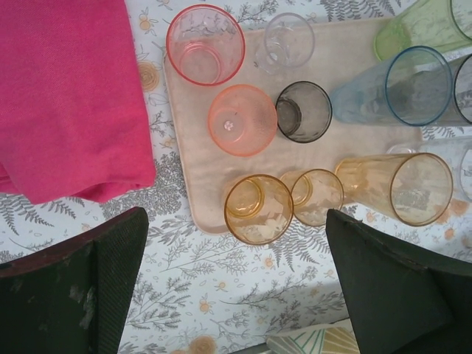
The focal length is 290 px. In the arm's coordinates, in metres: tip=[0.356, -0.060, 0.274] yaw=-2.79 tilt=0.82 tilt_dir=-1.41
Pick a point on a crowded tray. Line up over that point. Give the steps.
Crowded tray: pixel (198, 158)
Going straight down, the gripper lands at: (200, 177)
Error right in the image ≈ -0.003 m
Error up in the image ≈ 0.026 m
Image right, in the arm's axes = (cos(yaw), sin(yaw)) = (cos(-2.79), sin(-2.79)) = (-0.939, -0.344)
Image up, in the arm's axes = (-sin(yaw), cos(yaw)) = (0.344, -0.939)
Move = error right × image right + error up × image up = -0.003 × (-0.939, -0.344) + 0.026 × (0.344, -0.939) = (0.012, -0.023) m
Target = tip + move = (0.356, -0.060) + (0.012, -0.023) = (0.368, -0.083) m
Length of the move = √(0.012² + (-0.023)²) = 0.026 m
Lined up to begin with (within 0.02 m)? 0.026 ≥ 0.02, so no
